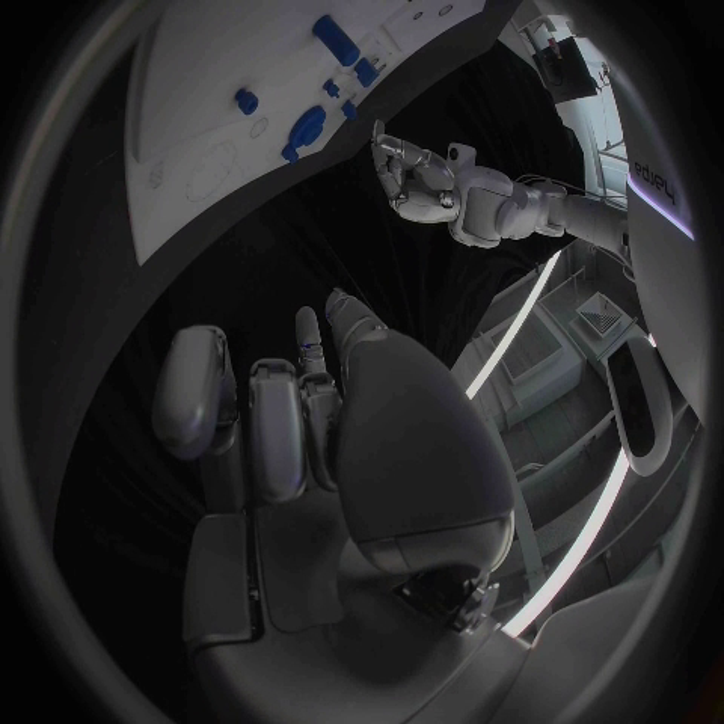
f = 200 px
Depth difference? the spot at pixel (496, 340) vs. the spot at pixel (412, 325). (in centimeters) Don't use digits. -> One hundred eight centimetres.
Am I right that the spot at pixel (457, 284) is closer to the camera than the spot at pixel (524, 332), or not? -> Yes.
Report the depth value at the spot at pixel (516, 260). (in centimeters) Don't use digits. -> One hundred two centimetres.
